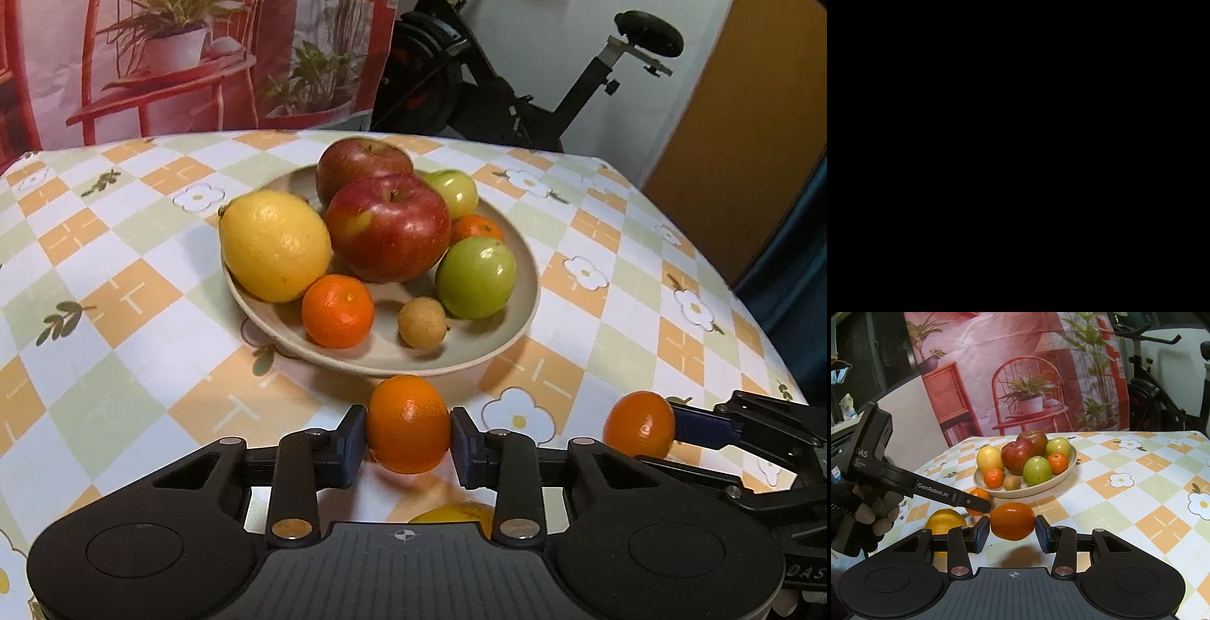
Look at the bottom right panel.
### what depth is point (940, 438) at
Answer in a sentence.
From the viewpoint of this photo, point (940, 438) is 48.4 inches away.

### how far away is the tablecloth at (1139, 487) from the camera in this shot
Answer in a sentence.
The estimated depth of the tablecloth at (1139, 487) from the camera is 7.9 inches.

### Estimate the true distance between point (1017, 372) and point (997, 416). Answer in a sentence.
The segment joining point (1017, 372) and point (997, 416) has a length of 10.7 inches.

